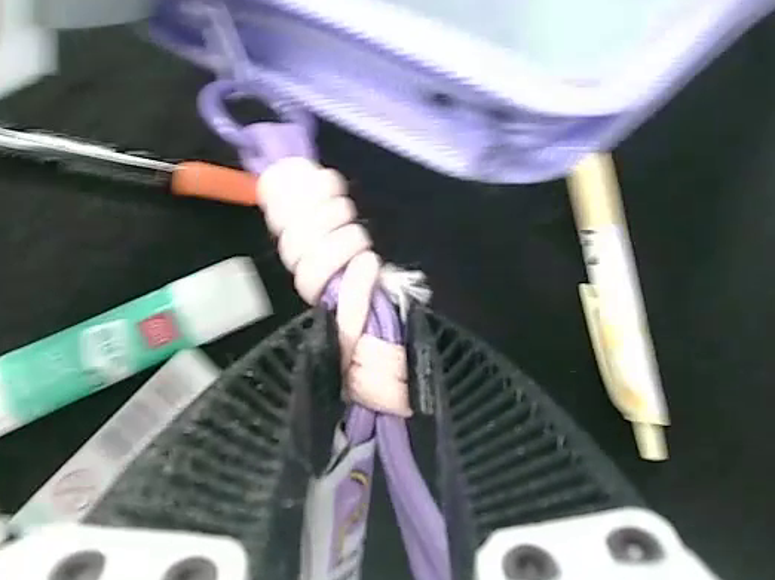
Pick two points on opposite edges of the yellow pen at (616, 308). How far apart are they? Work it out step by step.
Real size ≈ 1.9 cm
Endpoints: (585, 316), (643, 303)
Size in the image = sqrt((643 - 585)^2 + (316 - 303)^2) = 59 px
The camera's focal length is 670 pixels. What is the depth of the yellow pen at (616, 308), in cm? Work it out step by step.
Depth = focal length * real size / size in the image = 670 * 1.9 / 59 = 21.6 cm
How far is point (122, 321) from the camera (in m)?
0.18
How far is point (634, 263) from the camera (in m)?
0.23
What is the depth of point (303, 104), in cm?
16.3
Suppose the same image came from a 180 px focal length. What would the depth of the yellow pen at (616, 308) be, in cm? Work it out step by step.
Depth = focal length * real size / size in the image = 180 * 1.9 / 59 = 5.8 cm
